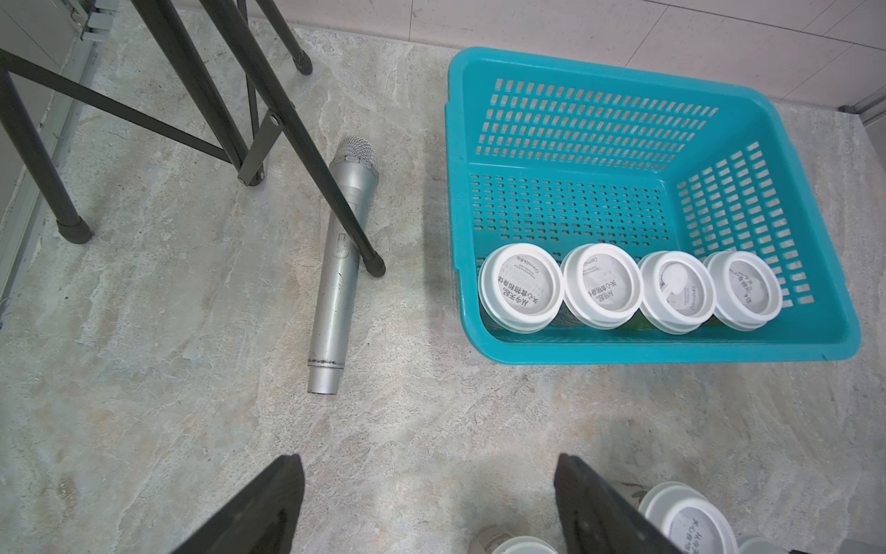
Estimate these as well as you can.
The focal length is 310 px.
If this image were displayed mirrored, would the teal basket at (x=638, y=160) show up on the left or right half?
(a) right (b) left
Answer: b
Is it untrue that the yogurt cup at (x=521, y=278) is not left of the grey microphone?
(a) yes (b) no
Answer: b
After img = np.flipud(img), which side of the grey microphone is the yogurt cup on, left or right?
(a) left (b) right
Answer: b
